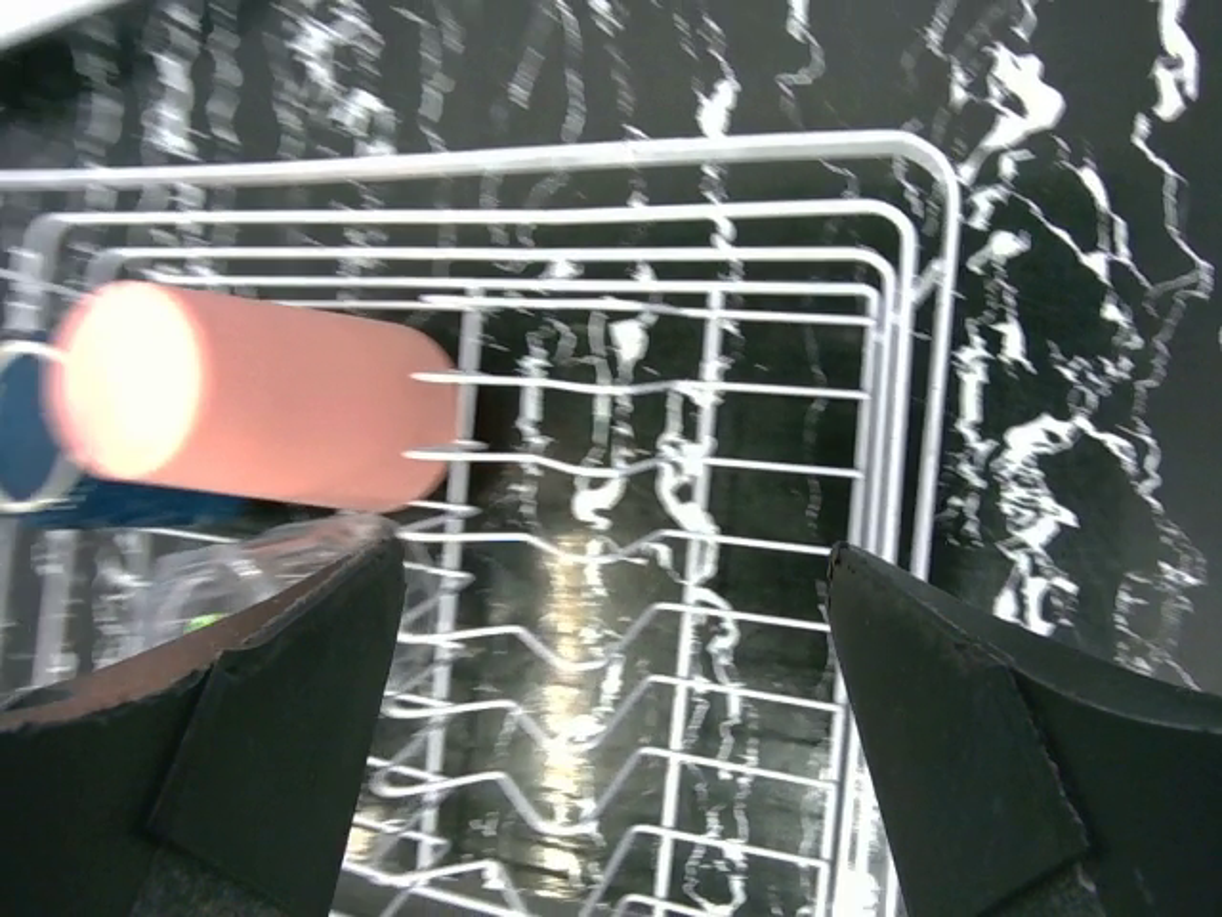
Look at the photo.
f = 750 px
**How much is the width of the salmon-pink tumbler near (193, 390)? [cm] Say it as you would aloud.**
Seven centimetres

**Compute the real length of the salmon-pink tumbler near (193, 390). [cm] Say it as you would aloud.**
Fourteen centimetres

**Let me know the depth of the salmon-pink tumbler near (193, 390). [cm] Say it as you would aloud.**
Twenty-one centimetres

